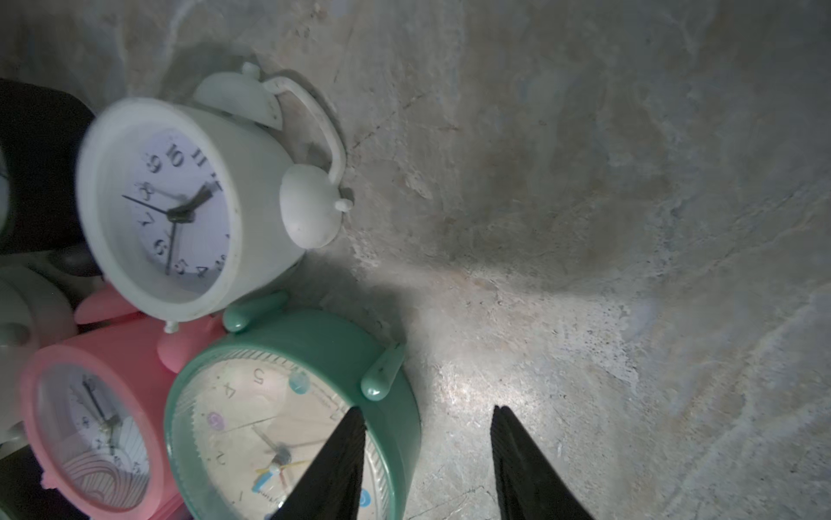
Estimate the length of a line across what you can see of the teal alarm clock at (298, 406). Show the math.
True size ~ 12.5 cm
Endpoints: (166, 406), (416, 406)
Size in pixels = 416 - 166 = 250 px
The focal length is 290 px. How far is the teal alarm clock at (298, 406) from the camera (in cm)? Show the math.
Depth = focal length * true size / size in pixels = 290 * 12.5 / 250 = 14.5 cm
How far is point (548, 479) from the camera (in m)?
0.07
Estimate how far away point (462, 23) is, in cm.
12.0
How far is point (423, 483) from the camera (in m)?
0.17
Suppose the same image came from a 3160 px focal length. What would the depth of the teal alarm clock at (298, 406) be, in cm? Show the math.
Depth = focal length * true size / size in pixels = 3160 * 12.5 / 250 = 158.0 cm
